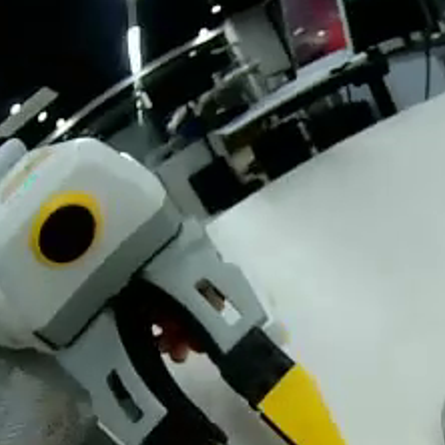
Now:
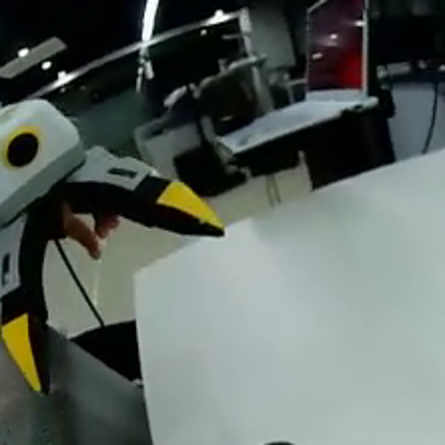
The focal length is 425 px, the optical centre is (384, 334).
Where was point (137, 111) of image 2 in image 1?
[143, 141]
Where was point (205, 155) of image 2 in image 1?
[219, 169]
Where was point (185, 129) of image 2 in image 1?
[193, 147]
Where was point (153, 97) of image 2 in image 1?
[156, 124]
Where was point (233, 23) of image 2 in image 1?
[219, 37]
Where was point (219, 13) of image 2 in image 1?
[203, 31]
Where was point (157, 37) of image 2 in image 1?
[147, 67]
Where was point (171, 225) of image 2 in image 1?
moved
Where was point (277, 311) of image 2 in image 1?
[288, 266]
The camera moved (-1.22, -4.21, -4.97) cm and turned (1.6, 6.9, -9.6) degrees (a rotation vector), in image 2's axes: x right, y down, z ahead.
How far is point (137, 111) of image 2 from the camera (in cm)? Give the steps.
Match in image 1: (143, 141)
Lens distortion: too large to triangulate
Estimated depth: about 344.6 cm
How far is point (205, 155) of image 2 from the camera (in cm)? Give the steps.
Match in image 1: (219, 169)
Lens distortion: too large to triangulate
Estimated depth: about 299.3 cm
